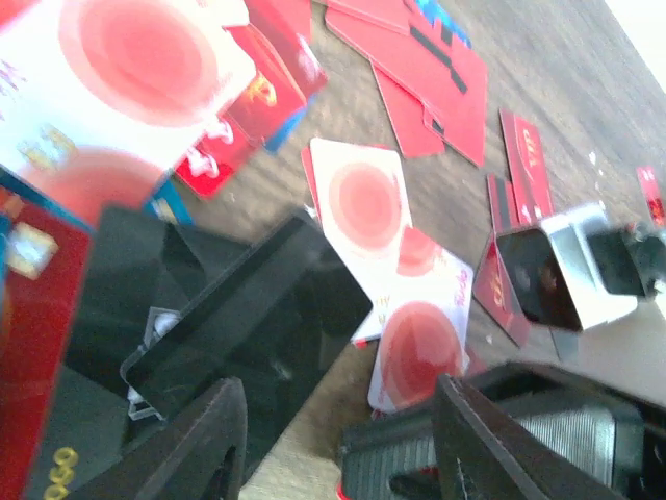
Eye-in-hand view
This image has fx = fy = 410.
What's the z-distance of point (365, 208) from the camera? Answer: 18.5 cm
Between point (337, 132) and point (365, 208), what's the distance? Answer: 3.7 cm
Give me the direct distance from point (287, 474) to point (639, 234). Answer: 14.0 cm
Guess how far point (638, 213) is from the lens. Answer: 41.2 cm
